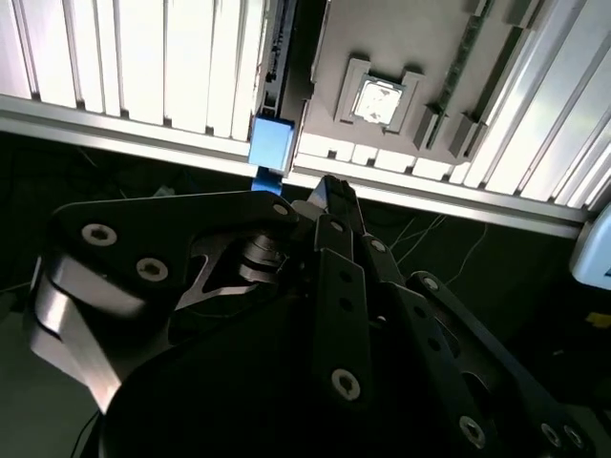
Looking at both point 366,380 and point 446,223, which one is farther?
point 446,223

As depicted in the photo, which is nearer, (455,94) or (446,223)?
(455,94)

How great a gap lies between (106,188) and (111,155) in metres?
0.135

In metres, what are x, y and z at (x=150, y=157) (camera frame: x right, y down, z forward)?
(-0.153, -0.069, 0.373)

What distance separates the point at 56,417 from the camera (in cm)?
135.5

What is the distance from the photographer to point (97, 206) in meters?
0.080

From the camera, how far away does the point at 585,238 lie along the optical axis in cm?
39.0

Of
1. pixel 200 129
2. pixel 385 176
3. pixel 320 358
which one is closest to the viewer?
pixel 320 358

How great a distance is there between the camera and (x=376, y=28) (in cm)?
30.0

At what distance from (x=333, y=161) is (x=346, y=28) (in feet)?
0.395

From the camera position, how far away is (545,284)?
1.600 m

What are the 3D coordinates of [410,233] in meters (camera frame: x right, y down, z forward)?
(0.409, 0.023, 1.450)

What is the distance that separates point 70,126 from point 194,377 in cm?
37.9

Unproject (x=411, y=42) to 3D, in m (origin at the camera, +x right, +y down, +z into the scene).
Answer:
(0.088, -0.151, 0.305)

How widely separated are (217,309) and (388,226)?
80.2cm

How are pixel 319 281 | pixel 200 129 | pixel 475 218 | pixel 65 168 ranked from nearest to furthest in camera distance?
pixel 319 281
pixel 200 129
pixel 475 218
pixel 65 168

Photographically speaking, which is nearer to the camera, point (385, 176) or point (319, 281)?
point (319, 281)

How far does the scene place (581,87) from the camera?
0.330 meters

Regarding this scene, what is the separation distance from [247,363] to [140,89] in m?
0.335

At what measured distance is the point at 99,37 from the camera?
31.3 centimetres

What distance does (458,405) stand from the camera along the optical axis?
0.071m

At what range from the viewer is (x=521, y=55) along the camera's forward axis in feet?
1.039

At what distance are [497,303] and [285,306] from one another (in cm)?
182.9
